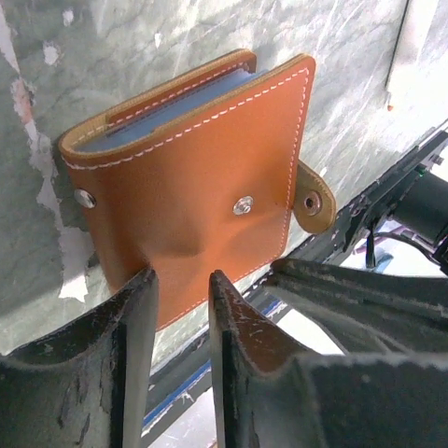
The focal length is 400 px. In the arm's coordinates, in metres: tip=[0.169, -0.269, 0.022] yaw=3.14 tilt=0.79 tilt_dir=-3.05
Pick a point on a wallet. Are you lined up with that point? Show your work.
Wallet: at (189, 173)
Going straight down, the gripper lands at: (176, 269)
Offset right in the picture ≈ 0.005 m
Offset up in the picture ≈ 0.044 m
Picture right, in the arm's axes = (cos(yaw), sin(yaw)) = (cos(3.14), sin(3.14)) = (-1.000, 0.002)
Picture up, in the arm's axes = (-sin(yaw), cos(yaw)) = (-0.002, -1.000)
Move = offset right × picture right + offset up × picture up = 0.005 × (-1.000, 0.002) + 0.044 × (-0.002, -1.000) = (-0.005, -0.044) m
New position = tip + move = (0.169, -0.269) + (-0.005, -0.044) = (0.164, -0.313) m
Length of the move = √((-0.005)² + (-0.044)²) = 0.044 m
Lined up (within 0.02 m)? 0.044 ≥ 0.02, so no
